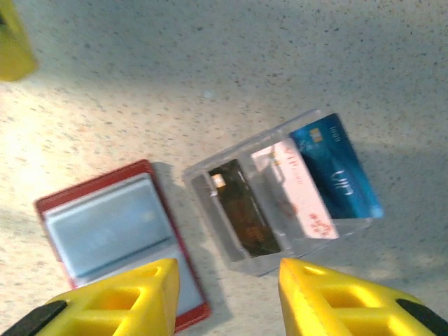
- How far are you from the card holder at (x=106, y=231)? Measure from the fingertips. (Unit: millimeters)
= 180
